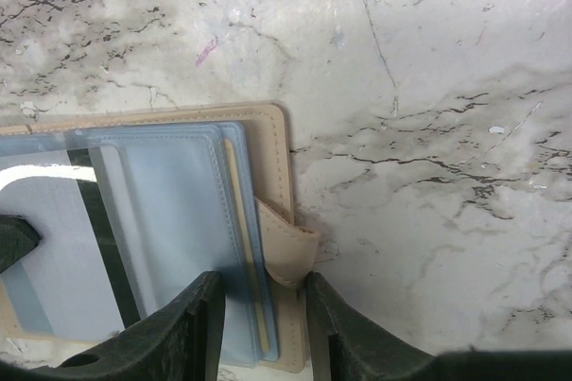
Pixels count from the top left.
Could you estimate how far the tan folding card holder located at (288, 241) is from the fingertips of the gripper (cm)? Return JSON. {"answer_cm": 2.0}
